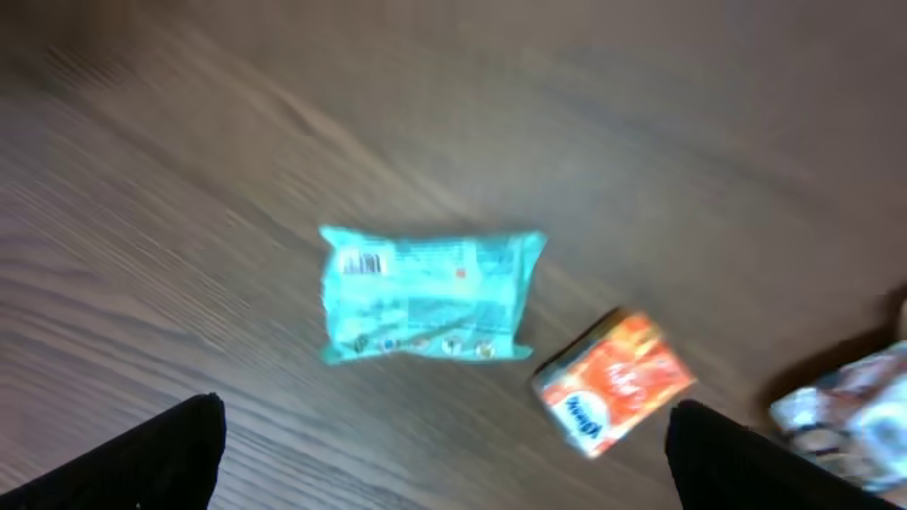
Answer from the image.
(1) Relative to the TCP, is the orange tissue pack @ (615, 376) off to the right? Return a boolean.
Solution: true
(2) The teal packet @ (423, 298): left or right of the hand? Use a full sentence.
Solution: Measured against the claw, the teal packet @ (423, 298) lies left.
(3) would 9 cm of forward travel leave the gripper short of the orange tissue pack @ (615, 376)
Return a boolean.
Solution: true
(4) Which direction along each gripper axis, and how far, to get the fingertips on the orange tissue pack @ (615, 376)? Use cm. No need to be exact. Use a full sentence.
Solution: Measured from the fingertips in the end effector's frame, the orange tissue pack @ (615, 376) lies 9 cm right, 10 cm down and 14 cm forward.
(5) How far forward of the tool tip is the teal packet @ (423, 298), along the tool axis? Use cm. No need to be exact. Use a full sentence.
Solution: Looking down the gripper's axis, the fingertips are behind the teal packet @ (423, 298) by 16 cm.
